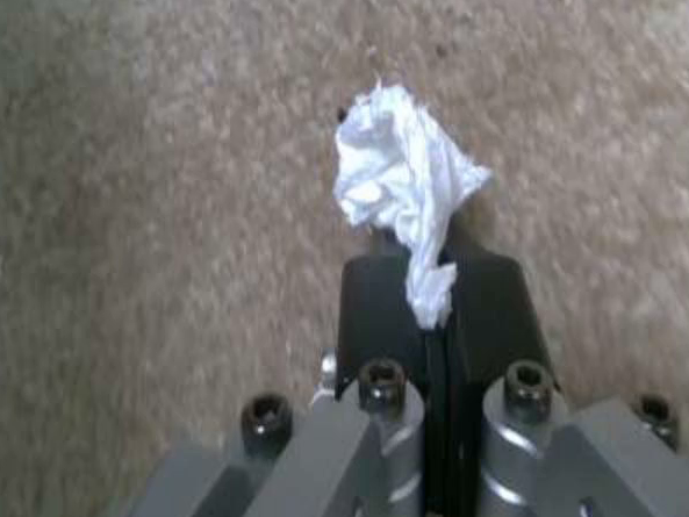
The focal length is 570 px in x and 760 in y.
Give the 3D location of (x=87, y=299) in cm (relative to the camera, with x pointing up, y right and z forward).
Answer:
(-0.7, -6.2, 14.0)

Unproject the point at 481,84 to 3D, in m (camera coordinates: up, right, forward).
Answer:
(0.032, 0.034, 0.136)

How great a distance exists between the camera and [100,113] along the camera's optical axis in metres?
0.147

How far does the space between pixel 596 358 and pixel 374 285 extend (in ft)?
0.173

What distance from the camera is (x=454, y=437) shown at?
0.098m

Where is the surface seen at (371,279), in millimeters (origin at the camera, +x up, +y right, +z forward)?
(-3, 6, 113)

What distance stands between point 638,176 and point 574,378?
3.9 cm

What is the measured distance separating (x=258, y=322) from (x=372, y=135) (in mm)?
42

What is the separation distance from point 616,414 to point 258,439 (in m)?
0.053

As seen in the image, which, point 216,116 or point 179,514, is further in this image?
point 216,116

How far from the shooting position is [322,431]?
0.081m

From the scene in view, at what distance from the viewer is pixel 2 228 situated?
145mm

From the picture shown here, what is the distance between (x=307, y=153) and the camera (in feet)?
0.455

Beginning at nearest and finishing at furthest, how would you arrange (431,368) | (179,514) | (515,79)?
(179,514), (431,368), (515,79)

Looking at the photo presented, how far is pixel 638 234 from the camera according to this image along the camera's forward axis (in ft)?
0.414

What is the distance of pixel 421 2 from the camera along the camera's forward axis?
141 millimetres

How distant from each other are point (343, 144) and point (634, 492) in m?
0.087

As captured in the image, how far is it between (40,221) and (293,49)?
0.071m

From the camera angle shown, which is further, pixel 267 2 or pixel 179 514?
pixel 267 2

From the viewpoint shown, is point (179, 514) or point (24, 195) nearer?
point (179, 514)

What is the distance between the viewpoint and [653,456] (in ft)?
0.235

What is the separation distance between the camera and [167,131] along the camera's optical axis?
144 millimetres

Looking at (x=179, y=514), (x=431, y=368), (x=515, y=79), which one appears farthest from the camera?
(x=515, y=79)
